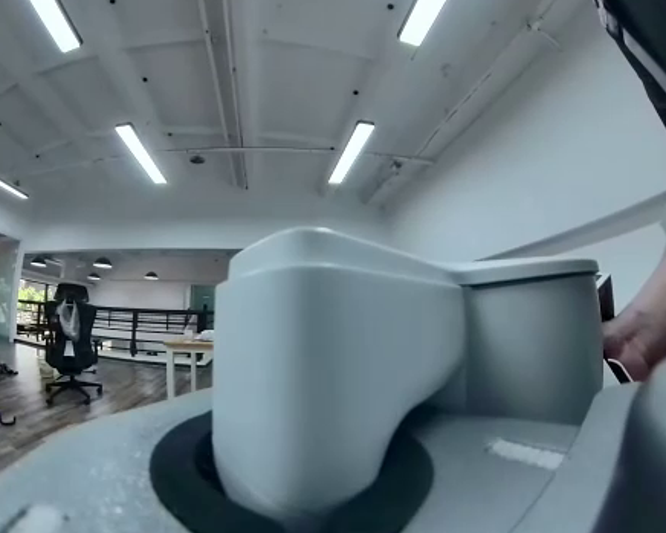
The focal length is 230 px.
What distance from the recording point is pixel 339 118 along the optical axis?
2.678 meters

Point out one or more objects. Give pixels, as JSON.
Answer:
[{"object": "kettle handle", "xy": [320, 353]}]

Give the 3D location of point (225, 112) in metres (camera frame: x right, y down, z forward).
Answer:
(-1.203, -1.882, 2.253)

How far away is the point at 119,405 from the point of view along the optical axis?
131.1 cm

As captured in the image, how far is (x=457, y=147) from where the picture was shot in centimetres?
276.7

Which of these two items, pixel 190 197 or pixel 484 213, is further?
pixel 190 197

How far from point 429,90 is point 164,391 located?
4.462 metres

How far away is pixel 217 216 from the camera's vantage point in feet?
12.122

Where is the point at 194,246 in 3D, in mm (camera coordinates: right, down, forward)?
(-2343, -350, 3469)

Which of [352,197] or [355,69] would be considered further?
[352,197]

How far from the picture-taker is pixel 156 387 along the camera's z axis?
1.965 metres

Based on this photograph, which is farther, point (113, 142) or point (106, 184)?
point (106, 184)

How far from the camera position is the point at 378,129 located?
2.858m

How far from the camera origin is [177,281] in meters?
4.341

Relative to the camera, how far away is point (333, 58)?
1.854 meters

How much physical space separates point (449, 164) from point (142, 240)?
502.1 cm

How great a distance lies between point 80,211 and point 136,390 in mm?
3923

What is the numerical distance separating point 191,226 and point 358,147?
118.88 inches
